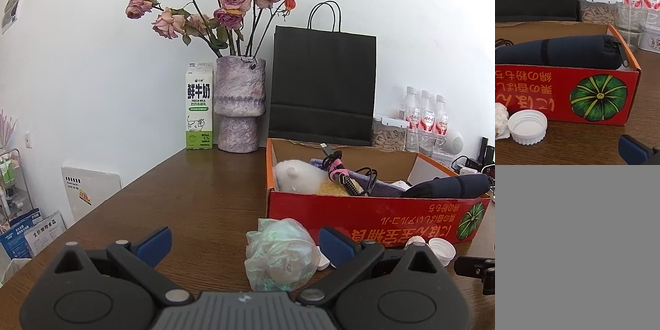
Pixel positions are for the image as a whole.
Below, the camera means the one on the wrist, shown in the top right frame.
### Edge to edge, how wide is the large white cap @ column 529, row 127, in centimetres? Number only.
4.0

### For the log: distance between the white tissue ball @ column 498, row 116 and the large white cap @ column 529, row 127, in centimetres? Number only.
3.5

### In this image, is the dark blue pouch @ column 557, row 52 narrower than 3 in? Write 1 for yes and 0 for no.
1

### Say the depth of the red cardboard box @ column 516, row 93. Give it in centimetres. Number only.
20.1

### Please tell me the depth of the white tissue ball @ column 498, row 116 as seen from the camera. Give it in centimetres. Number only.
19.4

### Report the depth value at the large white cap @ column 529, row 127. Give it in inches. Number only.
7.6

